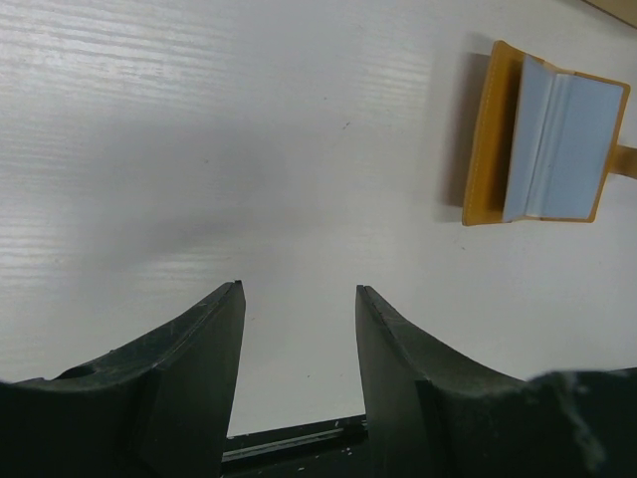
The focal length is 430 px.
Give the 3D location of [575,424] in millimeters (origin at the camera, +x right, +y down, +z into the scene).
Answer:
(19, 13, 31)

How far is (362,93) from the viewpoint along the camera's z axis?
239 mm

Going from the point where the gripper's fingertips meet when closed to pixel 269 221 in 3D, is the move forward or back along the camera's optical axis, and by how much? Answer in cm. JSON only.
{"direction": "forward", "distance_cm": 8.8}

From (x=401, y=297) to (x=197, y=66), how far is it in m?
0.185

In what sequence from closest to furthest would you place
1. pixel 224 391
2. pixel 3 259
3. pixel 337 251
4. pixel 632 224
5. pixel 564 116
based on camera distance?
1. pixel 224 391
2. pixel 3 259
3. pixel 337 251
4. pixel 564 116
5. pixel 632 224

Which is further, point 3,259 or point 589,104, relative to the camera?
point 589,104

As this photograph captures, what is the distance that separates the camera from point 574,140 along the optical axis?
0.296 m

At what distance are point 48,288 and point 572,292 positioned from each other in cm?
37.4

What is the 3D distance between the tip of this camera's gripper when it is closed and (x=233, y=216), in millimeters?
93

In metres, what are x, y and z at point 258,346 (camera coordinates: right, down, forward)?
(-0.036, 0.063, 0.254)

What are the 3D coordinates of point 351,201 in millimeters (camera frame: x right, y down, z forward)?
(19, -22, 254)

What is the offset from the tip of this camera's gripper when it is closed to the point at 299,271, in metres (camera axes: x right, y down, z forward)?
(-0.005, 0.001, 0.103)

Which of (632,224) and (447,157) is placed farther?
(632,224)

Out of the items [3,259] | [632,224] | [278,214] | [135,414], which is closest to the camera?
[135,414]

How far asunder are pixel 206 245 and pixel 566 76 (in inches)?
9.87

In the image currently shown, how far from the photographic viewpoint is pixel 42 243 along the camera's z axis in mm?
196

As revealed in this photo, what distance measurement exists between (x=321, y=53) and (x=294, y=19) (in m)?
0.021

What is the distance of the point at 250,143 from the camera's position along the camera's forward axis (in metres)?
0.222

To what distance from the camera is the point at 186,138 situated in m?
0.209

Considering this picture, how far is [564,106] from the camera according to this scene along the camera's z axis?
285 mm

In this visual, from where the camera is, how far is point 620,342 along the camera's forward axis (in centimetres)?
40.5

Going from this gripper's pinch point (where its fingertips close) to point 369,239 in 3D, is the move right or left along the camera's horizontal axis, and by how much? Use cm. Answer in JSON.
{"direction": "right", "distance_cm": 3.7}

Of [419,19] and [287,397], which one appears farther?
[287,397]

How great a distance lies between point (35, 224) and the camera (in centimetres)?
19.3

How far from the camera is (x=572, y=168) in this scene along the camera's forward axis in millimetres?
303

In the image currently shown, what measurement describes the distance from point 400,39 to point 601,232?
24.1cm

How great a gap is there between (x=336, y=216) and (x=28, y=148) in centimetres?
15.5
